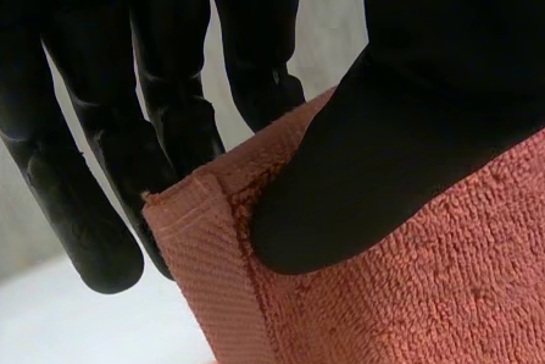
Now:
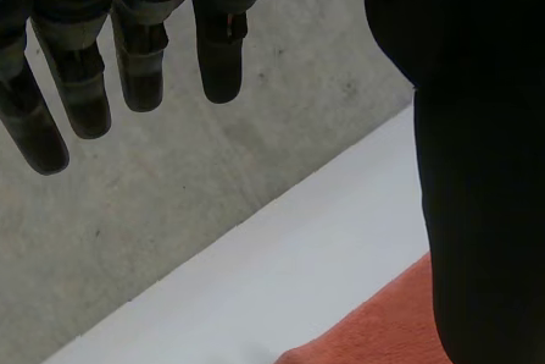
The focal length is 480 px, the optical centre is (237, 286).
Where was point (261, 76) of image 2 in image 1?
[343, 24]
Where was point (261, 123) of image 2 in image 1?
[331, 70]
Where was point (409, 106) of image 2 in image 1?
hidden
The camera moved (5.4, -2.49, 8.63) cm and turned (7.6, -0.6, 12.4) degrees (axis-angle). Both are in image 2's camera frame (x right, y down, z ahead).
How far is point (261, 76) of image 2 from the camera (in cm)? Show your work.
Same point in image 1: (343, 24)
Lens distortion: small
With the camera's turn undone = (343, 24) rotated by (-7.6, 0.6, -12.4) degrees = (293, 85)
Parallax in x = 293 - 261 = 32 px
Pixels from centre = 293 - 237 = 56 px
Depth = (focal length * move right - pixels from centre * move ahead) / parallax = (480 * 5.4 - 56 * 8.63) / 32 = (2592 - 483.28) / 32 = 2108.72 / 32 = 65.9 cm
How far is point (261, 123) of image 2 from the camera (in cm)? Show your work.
Same point in image 1: (331, 70)
Lens distortion: small
With the camera's turn undone = (331, 70) rotated by (-7.6, 0.6, -12.4) degrees = (292, 127)
Parallax in x = 292 - 261 = 31 px
Pixels from centre = 292 - 237 = 55 px
Depth = (focal length * move right - pixels from centre * move ahead) / parallax = (480 * 5.4 - 55 * 8.63) / 31 = (2592 - 474.65) / 31 = 2117.35 / 31 = 68.3 cm
